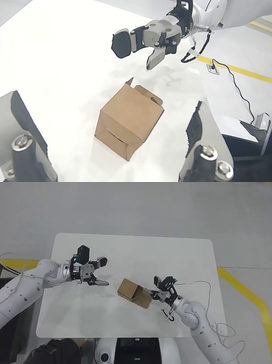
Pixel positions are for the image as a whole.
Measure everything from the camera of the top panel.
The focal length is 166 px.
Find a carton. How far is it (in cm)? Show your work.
Location: (128, 124)
Edge pixels: (106, 103), (149, 134)
Size in the image = √((149 − 106)² + (134 − 103)²) = 53 px
Real size ≈ 7.7 cm
Depth = focal length × real size / size in the image = 166 × 7.7 / 53 = 24.1 cm
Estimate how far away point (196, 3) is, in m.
0.354
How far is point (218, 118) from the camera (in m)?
0.781
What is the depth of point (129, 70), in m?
0.448
